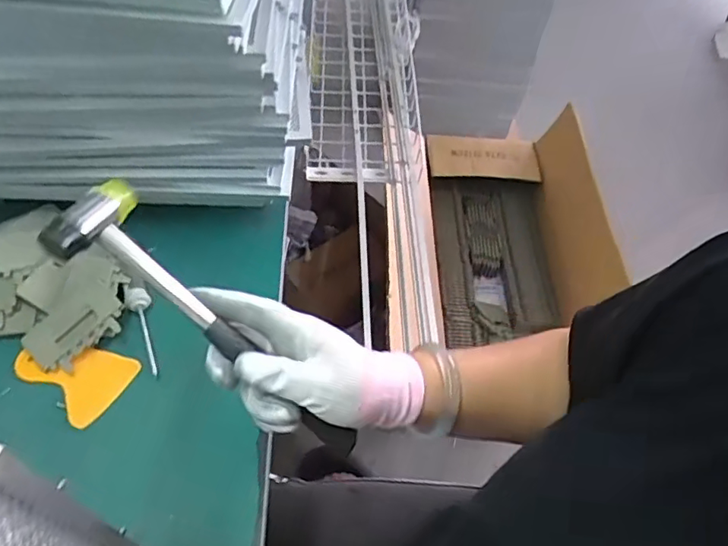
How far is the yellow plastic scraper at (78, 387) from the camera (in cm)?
51.2
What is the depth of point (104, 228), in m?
0.37
